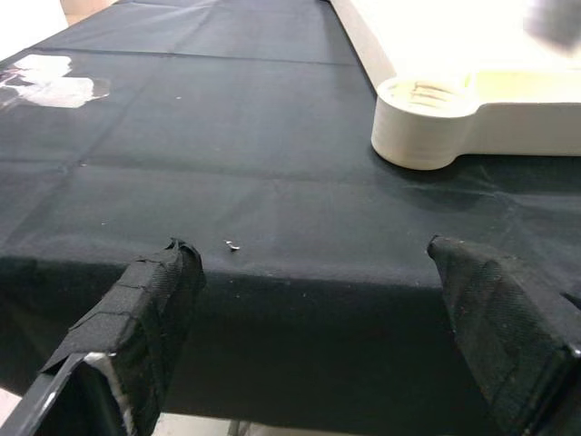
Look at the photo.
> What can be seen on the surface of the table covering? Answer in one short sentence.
It has creases and wrinkles, with a few small specks on it.
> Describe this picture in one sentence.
Two dark, fabric-wrapped gripper fingers reach towards a table covered with a black sheet, with a cream-coloured plastic object on it at the upper right and a shiny, pale patch at the upper left.
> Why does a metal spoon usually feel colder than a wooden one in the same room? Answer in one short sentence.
Metal conducts heat away from your hand faster than wood does.
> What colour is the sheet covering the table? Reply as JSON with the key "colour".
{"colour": "black"}
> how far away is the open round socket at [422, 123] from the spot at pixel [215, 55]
25.7 centimetres
